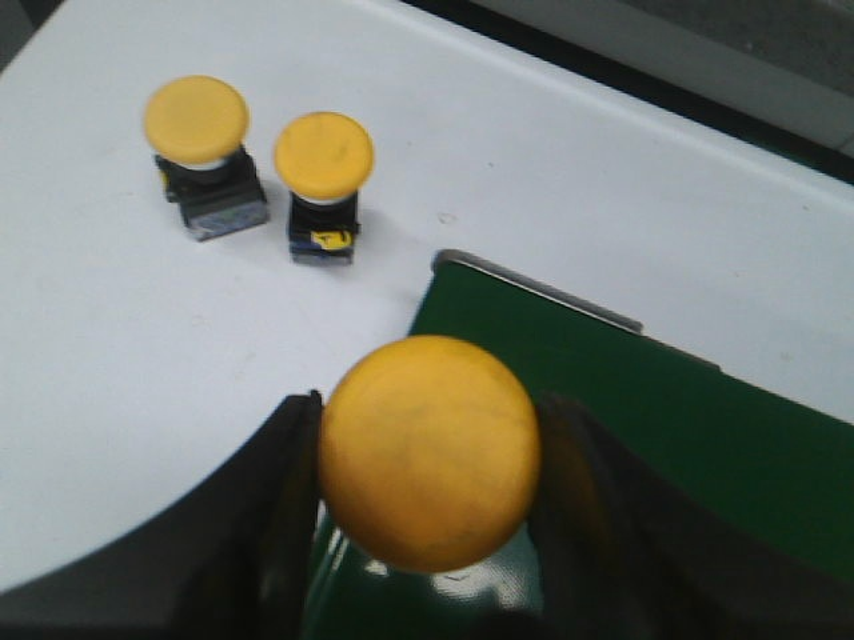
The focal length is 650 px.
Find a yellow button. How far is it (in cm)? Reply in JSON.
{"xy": [196, 116], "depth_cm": 24.7}
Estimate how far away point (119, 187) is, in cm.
31.2
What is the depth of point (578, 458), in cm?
10.0
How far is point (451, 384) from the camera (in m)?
0.12
